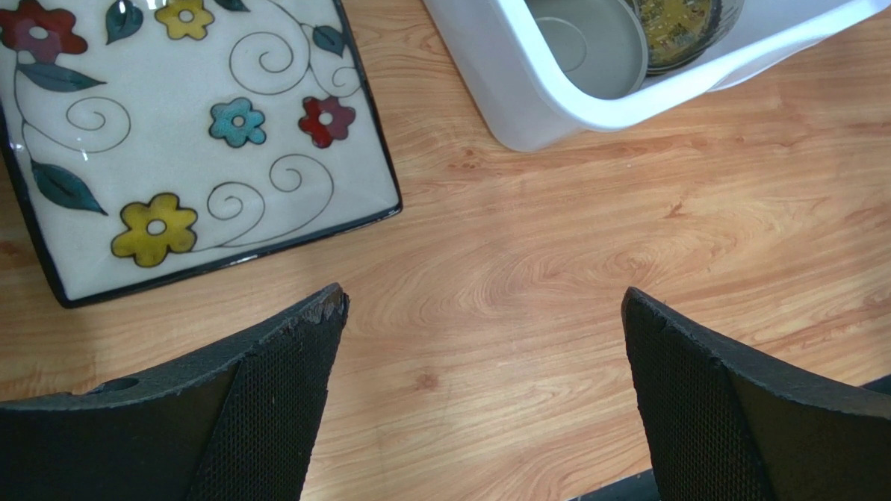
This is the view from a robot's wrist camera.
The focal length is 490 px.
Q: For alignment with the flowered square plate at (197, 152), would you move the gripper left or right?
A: left
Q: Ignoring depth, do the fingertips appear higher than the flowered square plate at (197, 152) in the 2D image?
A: no
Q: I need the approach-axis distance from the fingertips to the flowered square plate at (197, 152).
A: about 16.4 cm
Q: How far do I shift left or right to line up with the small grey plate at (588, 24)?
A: right by 8.1 cm
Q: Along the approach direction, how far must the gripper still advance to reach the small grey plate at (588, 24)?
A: about 29.6 cm
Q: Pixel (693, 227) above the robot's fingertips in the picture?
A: yes
